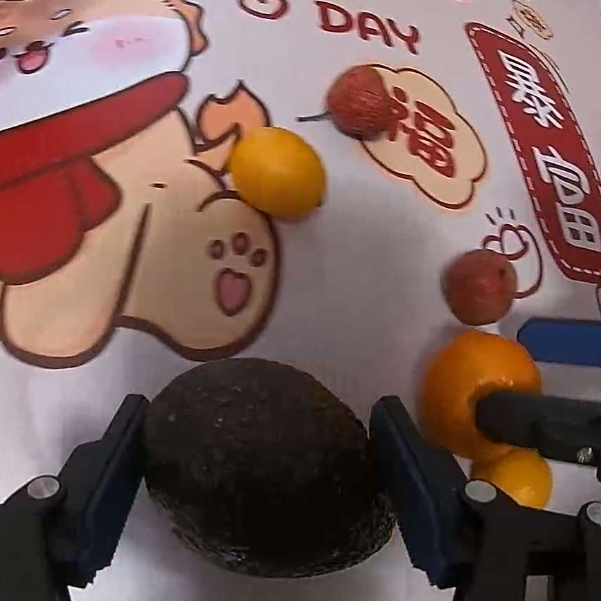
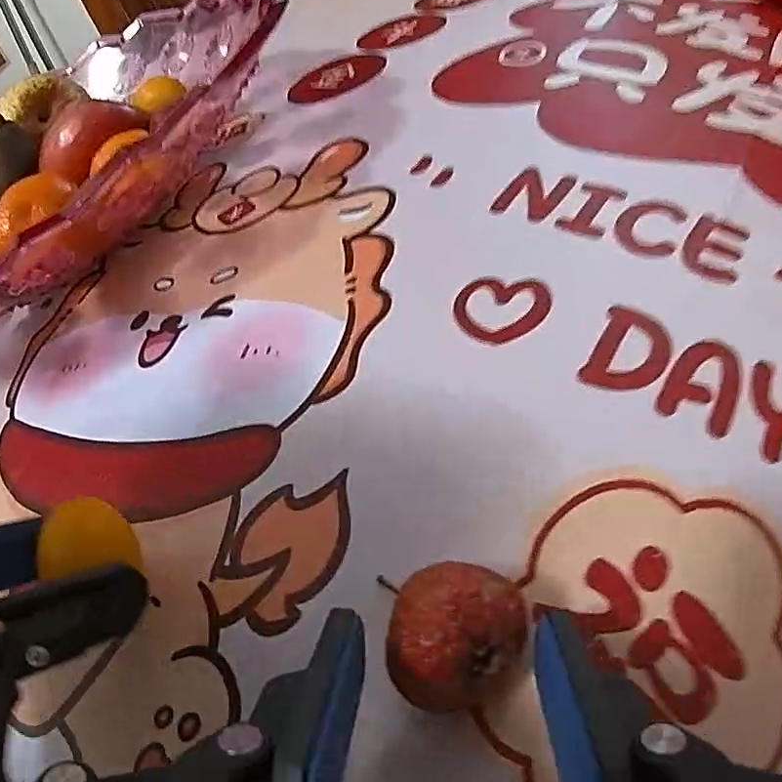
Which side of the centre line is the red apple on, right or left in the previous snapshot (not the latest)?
Right

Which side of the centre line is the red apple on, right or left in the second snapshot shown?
Left

